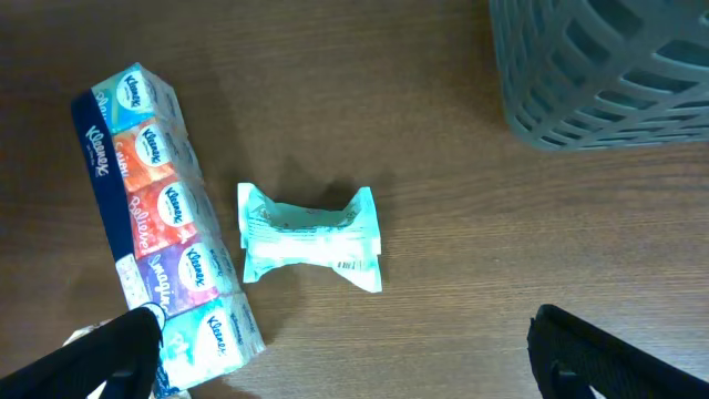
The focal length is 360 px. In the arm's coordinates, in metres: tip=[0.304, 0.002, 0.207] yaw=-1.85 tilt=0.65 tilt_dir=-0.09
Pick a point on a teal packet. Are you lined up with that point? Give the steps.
Teal packet: pixel (294, 234)
Where the gripper would land if it went straight down: (390, 285)
Offset right in the picture ~ -0.068 m
Offset up in the picture ~ 0.039 m
Picture right, in the arm's axes = (cos(yaw), sin(yaw)) = (cos(-1.85), sin(-1.85)) = (-0.276, -0.961)
Picture up, in the arm's axes = (-sin(yaw), cos(yaw)) = (0.961, -0.276)
Move = offset right * picture right + offset up * picture up = -0.068 * (-0.276, -0.961) + 0.039 * (0.961, -0.276) = (0.056, 0.055) m
New position = tip + move = (0.304, 0.002) + (0.056, 0.055) = (0.360, 0.057) m
Length of the move = sqrt(0.056**2 + 0.055**2) = 0.078 m
Lined up (within 0.02 m)? 0.078 >= 0.02, so no
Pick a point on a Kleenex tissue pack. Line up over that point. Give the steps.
Kleenex tissue pack: pixel (175, 270)
Where the gripper would land if it went straight down: (390, 285)
Offset right in the picture ~ -0.162 m
Offset up in the picture ~ 0.011 m
Picture right, in the arm's axes = (cos(yaw), sin(yaw)) = (cos(-1.85), sin(-1.85)) = (-0.276, -0.961)
Picture up, in the arm's axes = (-sin(yaw), cos(yaw)) = (0.961, -0.276)
Move = offset right * picture right + offset up * picture up = -0.162 * (-0.276, -0.961) + 0.011 * (0.961, -0.276) = (0.055, 0.153) m
New position = tip + move = (0.304, 0.002) + (0.055, 0.153) = (0.359, 0.155) m
Length of the move = sqrt(0.055**2 + 0.153**2) = 0.163 m
Lined up before moving (within 0.02 m)? 0.163 >= 0.02, so no
